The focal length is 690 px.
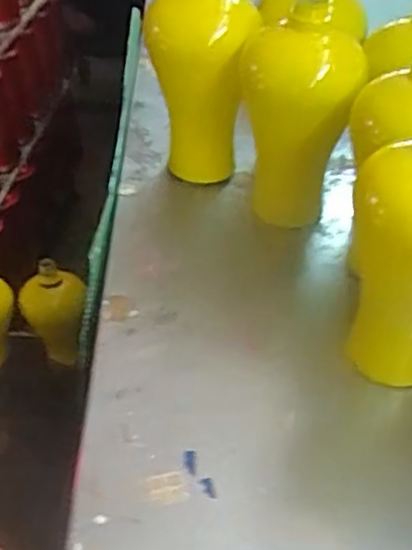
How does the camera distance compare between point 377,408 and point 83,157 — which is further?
point 83,157

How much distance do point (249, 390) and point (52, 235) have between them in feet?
4.092

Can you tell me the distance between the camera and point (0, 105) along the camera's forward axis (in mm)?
1270

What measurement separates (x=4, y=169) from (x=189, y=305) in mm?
824

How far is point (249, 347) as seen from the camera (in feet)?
1.827

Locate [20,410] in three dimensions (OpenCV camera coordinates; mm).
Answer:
(-353, 258, 1334)

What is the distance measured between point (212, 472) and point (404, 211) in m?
0.208

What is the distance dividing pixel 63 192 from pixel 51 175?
0.049 metres

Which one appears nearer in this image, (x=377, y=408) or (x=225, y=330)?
(x=377, y=408)

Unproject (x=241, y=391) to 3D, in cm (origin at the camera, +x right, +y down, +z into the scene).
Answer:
(2.7, 8.7, 51.6)

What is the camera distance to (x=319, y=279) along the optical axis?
0.619 metres

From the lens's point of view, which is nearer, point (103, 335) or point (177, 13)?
point (103, 335)

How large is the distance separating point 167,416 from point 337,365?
5.45 inches

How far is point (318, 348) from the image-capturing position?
1.791ft

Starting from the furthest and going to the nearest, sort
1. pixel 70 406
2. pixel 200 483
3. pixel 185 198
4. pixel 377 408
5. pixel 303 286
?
pixel 70 406 > pixel 185 198 > pixel 303 286 > pixel 377 408 > pixel 200 483

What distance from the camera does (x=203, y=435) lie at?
476mm

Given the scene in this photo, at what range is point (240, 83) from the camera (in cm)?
64.0

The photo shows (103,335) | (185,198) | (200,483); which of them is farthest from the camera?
(185,198)

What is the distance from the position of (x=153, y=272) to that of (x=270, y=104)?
0.180m

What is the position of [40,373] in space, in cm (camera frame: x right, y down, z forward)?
(-31.3, 18.8, 133.1)

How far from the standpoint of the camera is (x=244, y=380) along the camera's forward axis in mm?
527

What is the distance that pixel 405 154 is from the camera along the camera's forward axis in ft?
1.459

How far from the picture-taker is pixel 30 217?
1.668 m
